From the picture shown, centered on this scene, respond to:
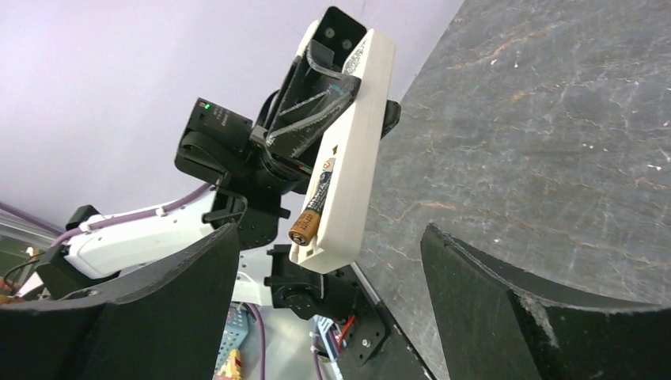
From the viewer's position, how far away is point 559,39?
0.43m

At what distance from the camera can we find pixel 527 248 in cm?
35.0

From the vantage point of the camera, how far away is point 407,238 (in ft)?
1.65

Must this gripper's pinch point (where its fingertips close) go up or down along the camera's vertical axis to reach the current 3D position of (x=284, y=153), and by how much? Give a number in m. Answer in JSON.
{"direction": "up", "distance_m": 0.042}

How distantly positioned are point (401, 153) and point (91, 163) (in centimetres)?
57.1

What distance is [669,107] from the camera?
301mm

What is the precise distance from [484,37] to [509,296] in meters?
0.59

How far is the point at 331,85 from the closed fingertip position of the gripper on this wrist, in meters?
0.10

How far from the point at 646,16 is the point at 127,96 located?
738mm

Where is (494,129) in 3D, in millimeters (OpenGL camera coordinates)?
(215, 83, -457)

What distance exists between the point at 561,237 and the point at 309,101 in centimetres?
27.9

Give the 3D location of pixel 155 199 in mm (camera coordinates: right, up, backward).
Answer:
(-360, -18, -688)

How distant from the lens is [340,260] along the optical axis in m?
0.14

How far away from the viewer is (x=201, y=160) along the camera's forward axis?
1.020 feet

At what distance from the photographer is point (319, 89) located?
0.23 m

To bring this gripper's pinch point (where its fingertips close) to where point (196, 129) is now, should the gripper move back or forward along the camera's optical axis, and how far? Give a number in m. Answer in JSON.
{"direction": "forward", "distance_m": 0.152}

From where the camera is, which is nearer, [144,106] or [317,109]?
[317,109]

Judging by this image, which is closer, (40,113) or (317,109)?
(317,109)

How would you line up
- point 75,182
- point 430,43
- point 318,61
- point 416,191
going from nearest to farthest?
point 318,61, point 416,191, point 75,182, point 430,43

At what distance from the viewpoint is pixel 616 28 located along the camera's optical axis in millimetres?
374

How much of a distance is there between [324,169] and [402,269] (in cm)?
34.5

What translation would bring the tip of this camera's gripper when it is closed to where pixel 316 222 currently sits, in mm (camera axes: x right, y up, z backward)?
(-6, 3, -5)

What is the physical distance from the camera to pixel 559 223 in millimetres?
334

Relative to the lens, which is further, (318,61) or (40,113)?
(40,113)

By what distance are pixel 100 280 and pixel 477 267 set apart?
45.0 cm

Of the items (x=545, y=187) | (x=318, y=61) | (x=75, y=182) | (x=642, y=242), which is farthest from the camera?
(x=75, y=182)

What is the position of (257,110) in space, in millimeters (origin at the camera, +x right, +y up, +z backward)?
(-153, 162, -686)
